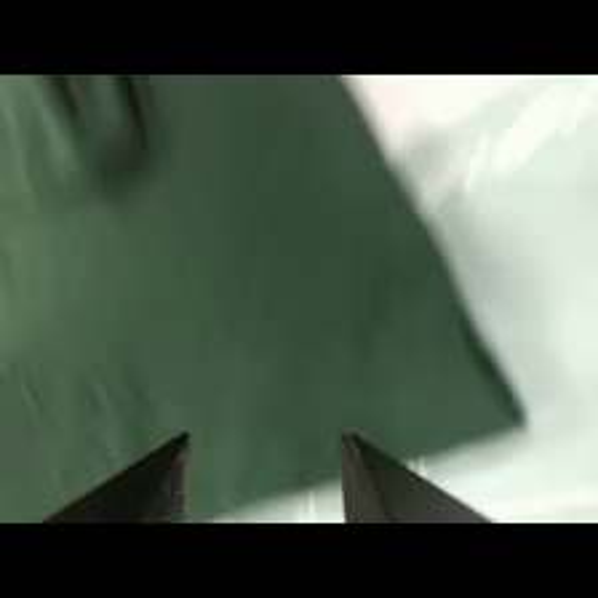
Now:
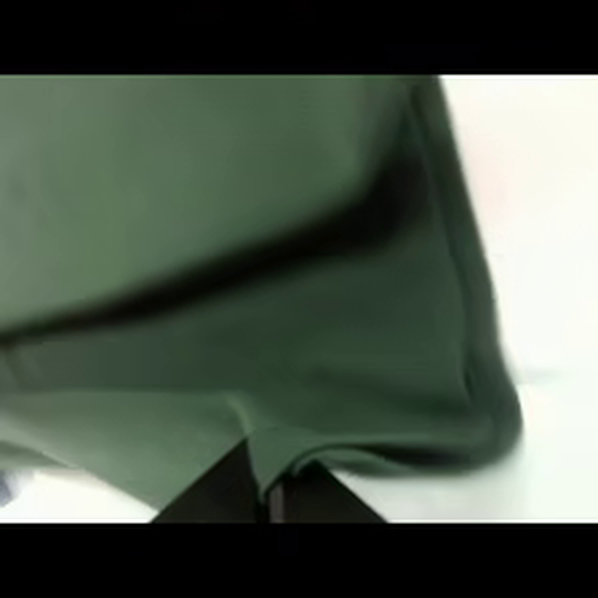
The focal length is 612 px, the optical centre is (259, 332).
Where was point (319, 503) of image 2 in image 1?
on the gripper
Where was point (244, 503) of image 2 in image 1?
on the gripper
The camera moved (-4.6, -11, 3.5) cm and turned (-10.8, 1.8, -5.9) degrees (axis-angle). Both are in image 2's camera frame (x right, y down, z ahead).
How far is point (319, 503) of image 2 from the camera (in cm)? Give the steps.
Same point in image 1: it moves with the camera, so can't triangulate
Estimated depth ≈ 14.1 cm
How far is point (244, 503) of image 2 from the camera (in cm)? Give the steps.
Same point in image 1: it moves with the camera, so can't triangulate
Estimated depth ≈ 14.4 cm
